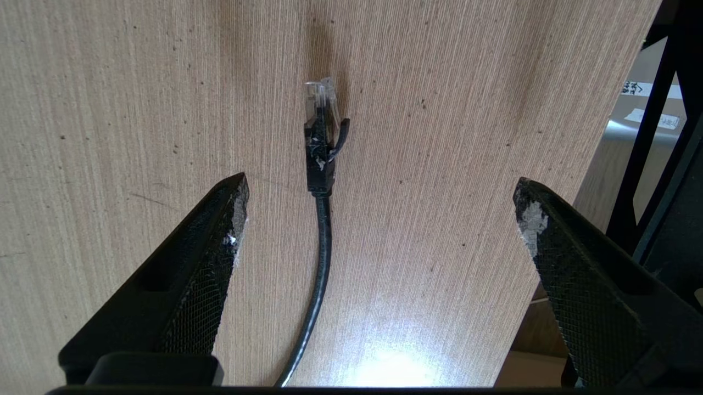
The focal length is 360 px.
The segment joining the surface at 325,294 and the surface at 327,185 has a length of 2.5 inches.
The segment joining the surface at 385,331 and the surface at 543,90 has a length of 5.0 inches.
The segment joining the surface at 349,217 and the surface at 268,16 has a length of 3.3 inches.
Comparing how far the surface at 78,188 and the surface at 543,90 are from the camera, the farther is the surface at 78,188.
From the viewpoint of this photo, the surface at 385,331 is 7.0 inches away.
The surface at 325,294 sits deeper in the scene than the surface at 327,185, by 1.4 inches.
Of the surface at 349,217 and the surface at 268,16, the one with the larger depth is the surface at 349,217.
